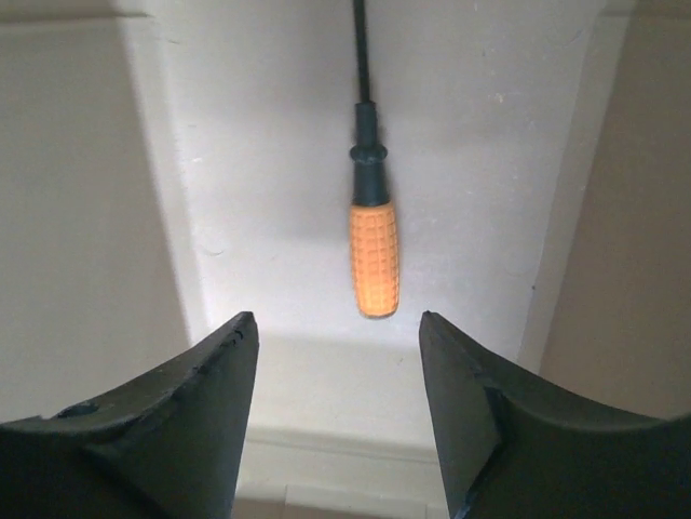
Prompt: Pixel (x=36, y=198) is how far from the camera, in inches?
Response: 5.8 in

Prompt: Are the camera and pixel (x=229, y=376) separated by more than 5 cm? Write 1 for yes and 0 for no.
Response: 1

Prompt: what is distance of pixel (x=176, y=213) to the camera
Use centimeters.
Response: 22.7 cm

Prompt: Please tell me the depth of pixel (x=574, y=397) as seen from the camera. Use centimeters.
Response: 7.9 cm

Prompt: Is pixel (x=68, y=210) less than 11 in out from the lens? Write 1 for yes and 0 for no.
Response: 1

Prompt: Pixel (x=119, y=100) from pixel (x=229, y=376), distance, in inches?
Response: 5.3 in

